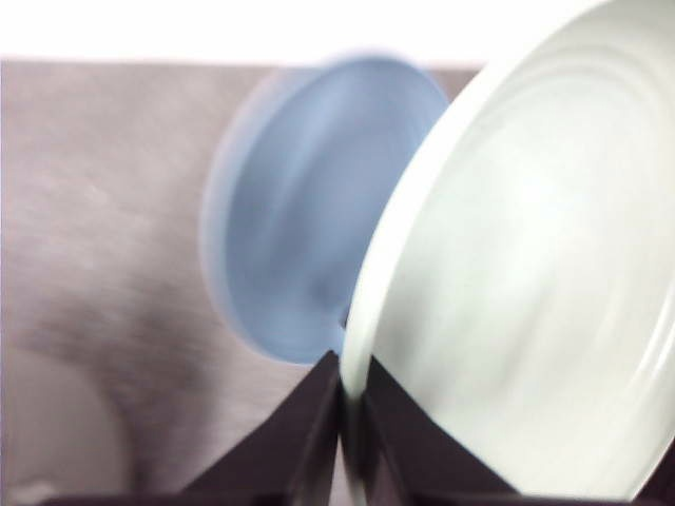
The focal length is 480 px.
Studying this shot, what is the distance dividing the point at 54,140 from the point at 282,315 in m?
0.44

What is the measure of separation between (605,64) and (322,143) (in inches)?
6.88

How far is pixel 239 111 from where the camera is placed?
52.2 cm

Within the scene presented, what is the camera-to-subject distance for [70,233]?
49.7 centimetres

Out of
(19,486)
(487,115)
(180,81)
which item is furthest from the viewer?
(180,81)

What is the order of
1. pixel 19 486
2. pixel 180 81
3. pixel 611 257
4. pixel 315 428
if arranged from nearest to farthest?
pixel 315 428
pixel 611 257
pixel 19 486
pixel 180 81

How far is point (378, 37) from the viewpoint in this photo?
486mm

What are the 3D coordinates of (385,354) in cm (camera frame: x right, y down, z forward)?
(1.1, 2.9, 13.2)

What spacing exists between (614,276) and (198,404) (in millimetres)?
316

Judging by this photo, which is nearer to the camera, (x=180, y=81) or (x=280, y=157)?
(x=280, y=157)

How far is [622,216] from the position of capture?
162 mm

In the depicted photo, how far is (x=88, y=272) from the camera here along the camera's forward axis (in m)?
0.47

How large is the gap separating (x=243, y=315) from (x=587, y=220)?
0.19 metres

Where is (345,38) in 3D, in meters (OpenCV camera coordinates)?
(-0.001, -0.224, 0.502)

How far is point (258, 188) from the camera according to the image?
0.867ft

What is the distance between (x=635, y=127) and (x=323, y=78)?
0.15m

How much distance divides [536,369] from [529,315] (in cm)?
2.2

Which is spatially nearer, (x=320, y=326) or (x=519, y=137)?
(x=519, y=137)

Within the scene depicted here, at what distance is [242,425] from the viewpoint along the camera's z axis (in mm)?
362

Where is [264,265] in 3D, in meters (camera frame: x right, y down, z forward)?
(-0.050, 0.008, 0.287)

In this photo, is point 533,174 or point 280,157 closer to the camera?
point 533,174

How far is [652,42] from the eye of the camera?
134mm

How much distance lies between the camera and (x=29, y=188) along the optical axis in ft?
1.79
